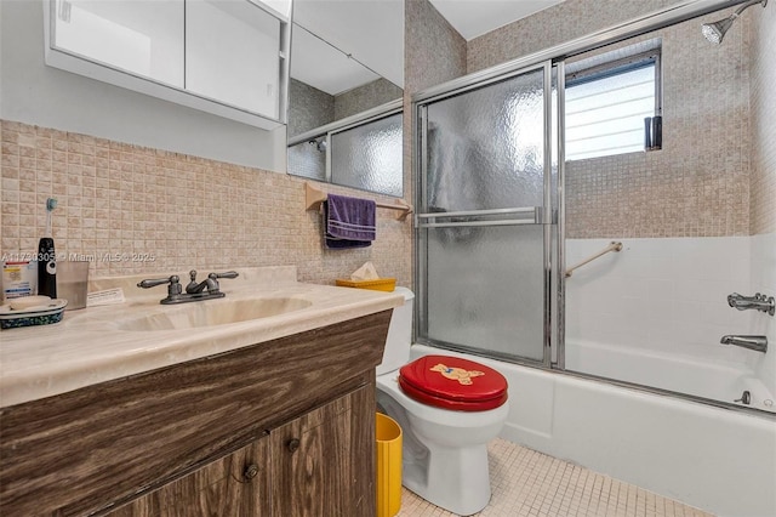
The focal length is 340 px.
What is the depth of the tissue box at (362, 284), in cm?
149.7
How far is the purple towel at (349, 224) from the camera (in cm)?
145.8
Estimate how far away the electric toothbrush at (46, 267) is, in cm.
69.2
